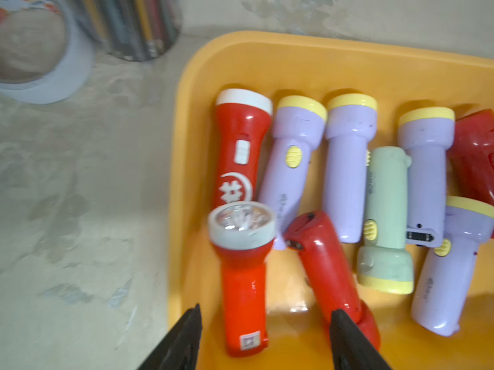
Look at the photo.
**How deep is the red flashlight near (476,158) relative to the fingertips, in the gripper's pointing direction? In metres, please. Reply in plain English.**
0.156 m.

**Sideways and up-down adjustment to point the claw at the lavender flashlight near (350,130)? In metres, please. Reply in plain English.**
Roughly 0.071 m to the right and 0.047 m up.

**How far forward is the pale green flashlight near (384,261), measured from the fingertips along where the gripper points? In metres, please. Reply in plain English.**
About 0.087 m along the axis.

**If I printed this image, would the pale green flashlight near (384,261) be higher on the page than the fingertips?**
Yes.

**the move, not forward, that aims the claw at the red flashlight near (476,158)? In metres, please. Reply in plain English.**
It needs 0.210 m to the right and 0.017 m up.

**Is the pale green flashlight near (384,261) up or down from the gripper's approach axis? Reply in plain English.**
For pointing at the pale green flashlight near (384,261), the required vertical shift in the gripper's frame is down.

